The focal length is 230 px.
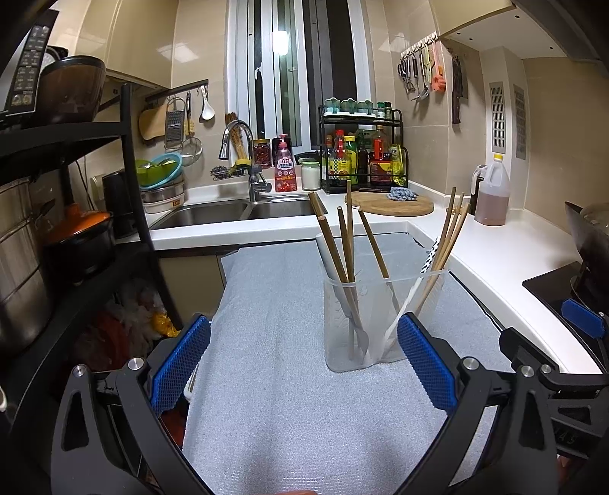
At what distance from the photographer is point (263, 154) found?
3.627 feet

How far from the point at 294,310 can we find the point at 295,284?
8.4 centimetres

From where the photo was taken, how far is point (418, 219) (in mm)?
682

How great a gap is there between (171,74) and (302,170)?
3.075 feet

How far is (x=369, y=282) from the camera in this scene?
227 mm

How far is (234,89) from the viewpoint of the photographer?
3.365 ft

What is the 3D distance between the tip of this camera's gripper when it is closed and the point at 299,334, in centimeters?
24.9

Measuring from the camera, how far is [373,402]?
9.31 inches

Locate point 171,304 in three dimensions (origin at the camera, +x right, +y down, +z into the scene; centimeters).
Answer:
(-47.3, 20.1, 71.6)

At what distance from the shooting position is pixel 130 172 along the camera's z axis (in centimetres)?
50.8

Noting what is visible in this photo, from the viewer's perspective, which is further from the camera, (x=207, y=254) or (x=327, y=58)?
(x=327, y=58)

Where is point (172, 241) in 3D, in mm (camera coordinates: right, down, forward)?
(-410, -18, 644)

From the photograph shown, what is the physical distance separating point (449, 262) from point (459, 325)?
0.601ft

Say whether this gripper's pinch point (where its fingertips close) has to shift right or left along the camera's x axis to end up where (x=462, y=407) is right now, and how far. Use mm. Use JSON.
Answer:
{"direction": "right", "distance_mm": 47}

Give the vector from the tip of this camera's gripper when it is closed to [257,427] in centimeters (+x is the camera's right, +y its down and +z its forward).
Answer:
(-5.6, 17.6, 8.1)

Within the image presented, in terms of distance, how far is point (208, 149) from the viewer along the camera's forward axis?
3.471ft

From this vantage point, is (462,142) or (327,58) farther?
(327,58)

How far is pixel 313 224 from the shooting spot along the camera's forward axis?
677 millimetres

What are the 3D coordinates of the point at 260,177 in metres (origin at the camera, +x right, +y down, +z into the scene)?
(-0.191, -0.299, 0.960)

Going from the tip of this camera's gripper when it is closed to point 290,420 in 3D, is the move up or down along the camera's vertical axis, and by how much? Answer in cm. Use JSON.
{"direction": "down", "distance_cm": 16.9}

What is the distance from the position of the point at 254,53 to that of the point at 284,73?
234 millimetres

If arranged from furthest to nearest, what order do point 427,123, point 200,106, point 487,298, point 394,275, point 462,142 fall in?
point 200,106
point 427,123
point 462,142
point 394,275
point 487,298

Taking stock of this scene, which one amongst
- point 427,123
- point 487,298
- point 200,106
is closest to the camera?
point 487,298

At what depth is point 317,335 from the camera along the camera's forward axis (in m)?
0.354

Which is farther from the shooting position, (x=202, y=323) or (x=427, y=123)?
(x=427, y=123)

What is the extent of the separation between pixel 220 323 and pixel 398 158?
1014 mm

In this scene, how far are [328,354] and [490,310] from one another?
0.318 m
